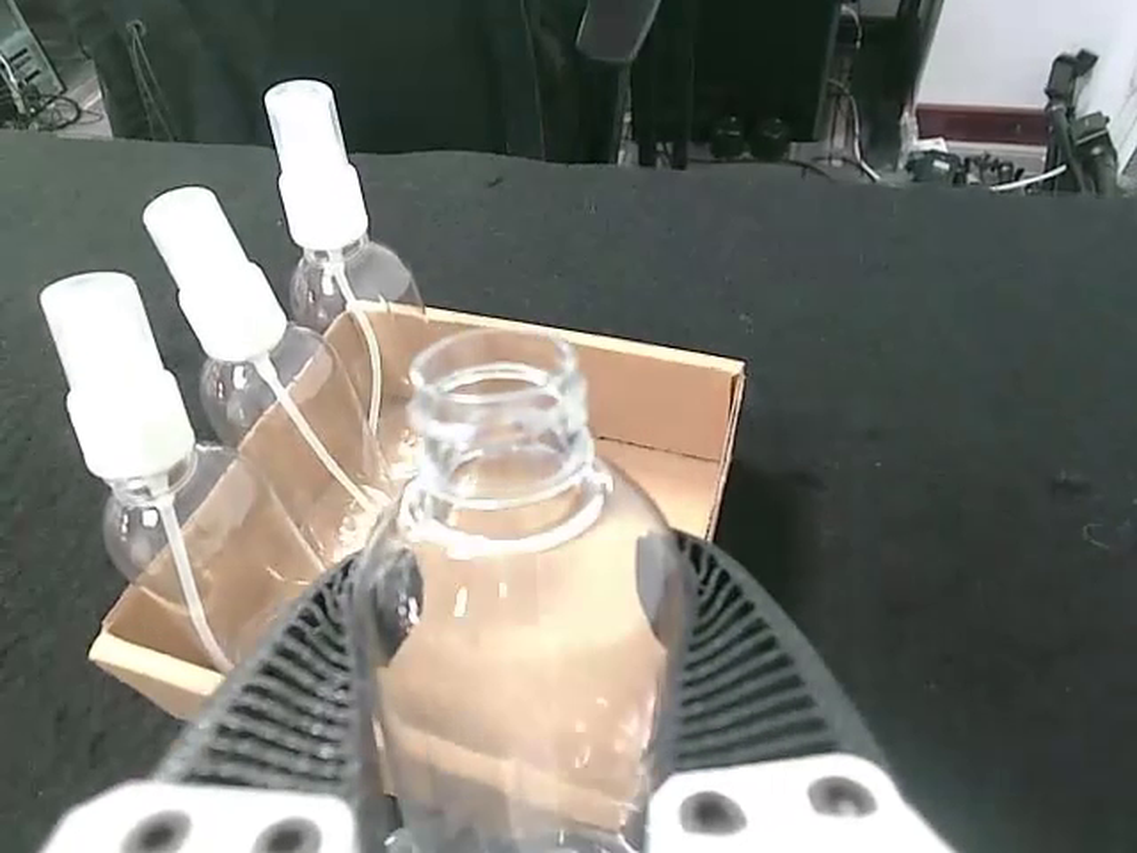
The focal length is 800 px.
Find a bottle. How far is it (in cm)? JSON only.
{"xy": [278, 398], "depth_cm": 23.0}
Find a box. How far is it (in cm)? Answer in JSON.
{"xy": [665, 404], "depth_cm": 27.5}
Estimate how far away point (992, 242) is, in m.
0.344
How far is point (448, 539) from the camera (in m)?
0.102
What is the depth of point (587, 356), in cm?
27.1
